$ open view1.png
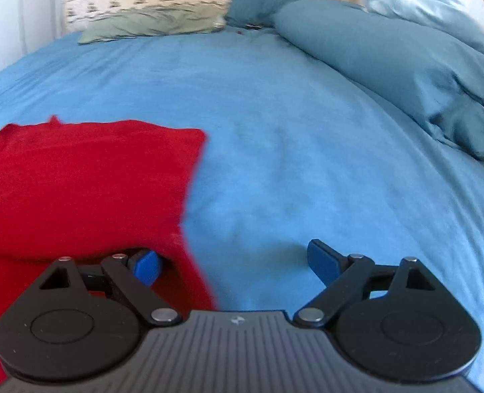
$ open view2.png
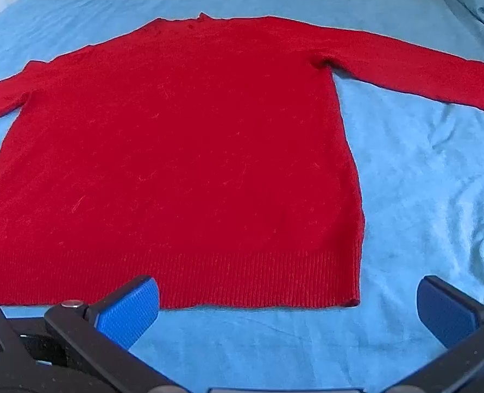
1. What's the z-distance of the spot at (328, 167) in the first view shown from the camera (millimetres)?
around 206 millimetres
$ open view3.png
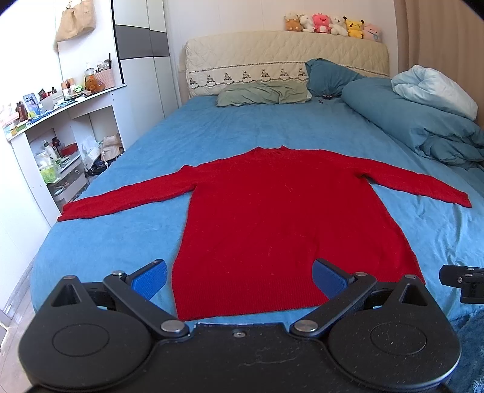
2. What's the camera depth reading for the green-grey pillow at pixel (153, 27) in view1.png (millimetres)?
around 779 millimetres
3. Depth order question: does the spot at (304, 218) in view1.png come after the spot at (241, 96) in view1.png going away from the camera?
no
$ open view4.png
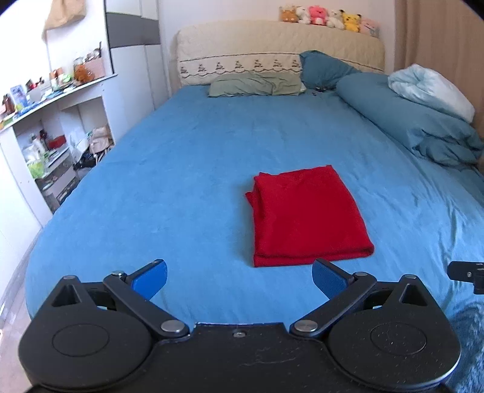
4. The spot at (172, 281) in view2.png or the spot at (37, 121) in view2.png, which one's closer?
the spot at (172, 281) in view2.png
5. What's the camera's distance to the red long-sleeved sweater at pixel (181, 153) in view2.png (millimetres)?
around 416 millimetres
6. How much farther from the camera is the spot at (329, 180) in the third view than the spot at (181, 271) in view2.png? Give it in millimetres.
202 millimetres
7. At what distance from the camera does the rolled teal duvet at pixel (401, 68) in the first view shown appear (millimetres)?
around 296 millimetres
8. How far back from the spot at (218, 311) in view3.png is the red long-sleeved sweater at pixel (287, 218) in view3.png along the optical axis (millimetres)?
around 140 millimetres
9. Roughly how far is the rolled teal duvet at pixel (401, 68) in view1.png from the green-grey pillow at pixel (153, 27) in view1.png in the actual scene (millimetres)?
around 909 millimetres
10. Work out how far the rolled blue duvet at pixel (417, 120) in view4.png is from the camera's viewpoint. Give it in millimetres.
around 602 millimetres
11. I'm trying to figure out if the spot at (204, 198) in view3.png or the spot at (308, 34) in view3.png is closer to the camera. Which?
the spot at (204, 198) in view3.png
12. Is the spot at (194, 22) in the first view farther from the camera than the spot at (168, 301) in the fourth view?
yes
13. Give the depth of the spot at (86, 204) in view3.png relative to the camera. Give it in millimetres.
around 495 millimetres
